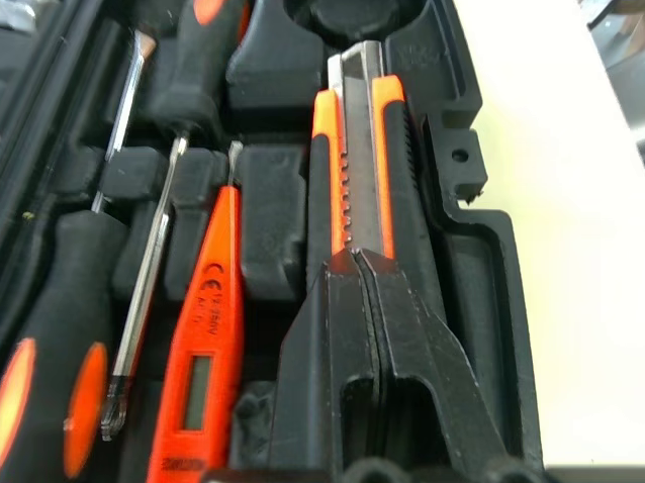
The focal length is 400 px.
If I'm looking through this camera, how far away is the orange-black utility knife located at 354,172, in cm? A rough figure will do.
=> 12 cm
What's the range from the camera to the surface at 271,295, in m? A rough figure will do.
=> 0.11 m
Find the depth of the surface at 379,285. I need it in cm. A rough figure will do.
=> 8 cm
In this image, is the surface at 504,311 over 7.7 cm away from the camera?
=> Yes
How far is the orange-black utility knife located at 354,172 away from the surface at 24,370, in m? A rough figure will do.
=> 0.10 m
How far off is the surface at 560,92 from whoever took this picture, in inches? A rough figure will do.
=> 6 in
